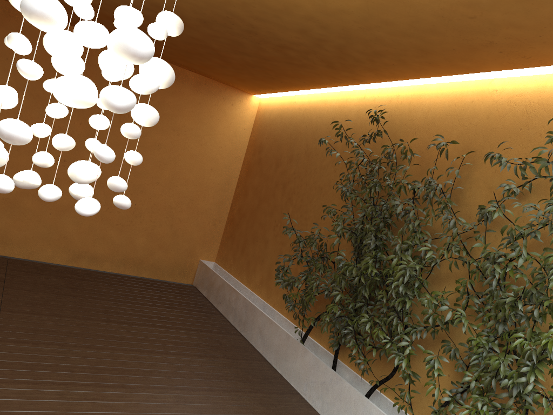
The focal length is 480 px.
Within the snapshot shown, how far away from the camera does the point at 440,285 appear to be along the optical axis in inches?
142

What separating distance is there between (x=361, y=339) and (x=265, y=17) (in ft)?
8.83

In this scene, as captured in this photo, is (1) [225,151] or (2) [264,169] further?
(1) [225,151]

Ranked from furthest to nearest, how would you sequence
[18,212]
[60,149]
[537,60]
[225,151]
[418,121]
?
[225,151]
[18,212]
[418,121]
[537,60]
[60,149]

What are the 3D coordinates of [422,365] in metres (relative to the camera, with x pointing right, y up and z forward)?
(1.09, -1.18, 3.59)

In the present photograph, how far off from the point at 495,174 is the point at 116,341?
3.49 meters

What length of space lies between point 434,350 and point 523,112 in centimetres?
181

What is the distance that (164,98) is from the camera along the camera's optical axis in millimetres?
6614

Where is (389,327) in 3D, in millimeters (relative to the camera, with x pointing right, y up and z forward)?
(844, -896, 3588)

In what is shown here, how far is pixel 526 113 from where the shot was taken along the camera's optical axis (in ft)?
10.8

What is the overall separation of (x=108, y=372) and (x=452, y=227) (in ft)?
9.25

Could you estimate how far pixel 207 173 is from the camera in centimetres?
707

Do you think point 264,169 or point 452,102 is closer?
point 452,102

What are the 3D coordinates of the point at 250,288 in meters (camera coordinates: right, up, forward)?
(-0.34, -1.05, 6.18)

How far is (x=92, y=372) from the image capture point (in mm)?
3679

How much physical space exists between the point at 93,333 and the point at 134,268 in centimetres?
244

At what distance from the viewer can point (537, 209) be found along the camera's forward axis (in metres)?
2.90

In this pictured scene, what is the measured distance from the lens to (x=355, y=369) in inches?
165

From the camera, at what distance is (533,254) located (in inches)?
111

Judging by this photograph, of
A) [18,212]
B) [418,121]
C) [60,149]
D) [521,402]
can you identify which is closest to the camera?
[60,149]

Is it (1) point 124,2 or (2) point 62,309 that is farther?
(2) point 62,309

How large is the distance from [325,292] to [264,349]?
4.71 ft

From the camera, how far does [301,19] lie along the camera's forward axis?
3522mm
